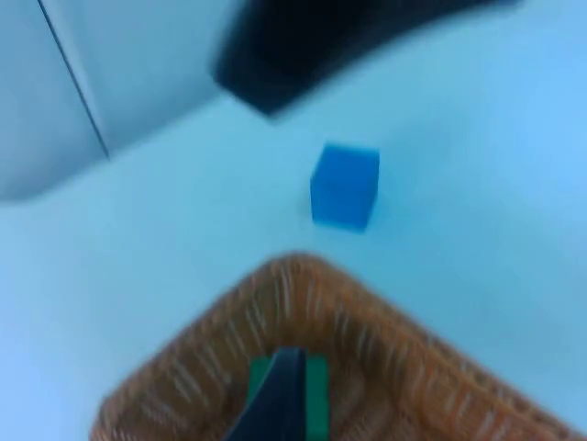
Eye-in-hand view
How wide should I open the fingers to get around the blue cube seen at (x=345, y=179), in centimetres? 5.8 centimetres
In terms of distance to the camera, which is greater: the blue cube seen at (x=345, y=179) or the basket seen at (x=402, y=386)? the blue cube
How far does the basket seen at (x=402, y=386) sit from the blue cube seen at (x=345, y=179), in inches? 7.0 inches
